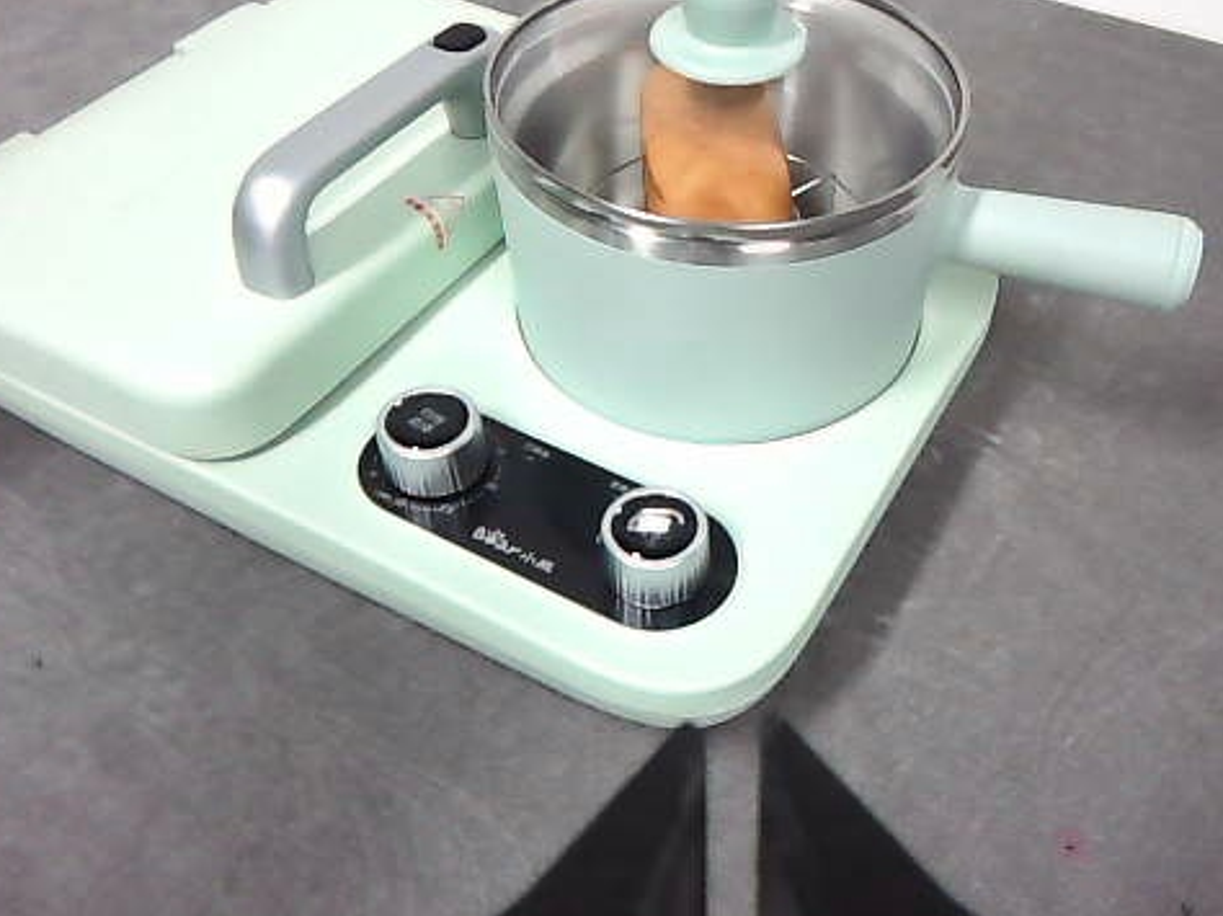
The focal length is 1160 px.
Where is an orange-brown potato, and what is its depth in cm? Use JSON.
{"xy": [715, 161], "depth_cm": 37.5}
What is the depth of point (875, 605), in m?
0.42
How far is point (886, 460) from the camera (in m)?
0.40
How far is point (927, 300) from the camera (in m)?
0.45
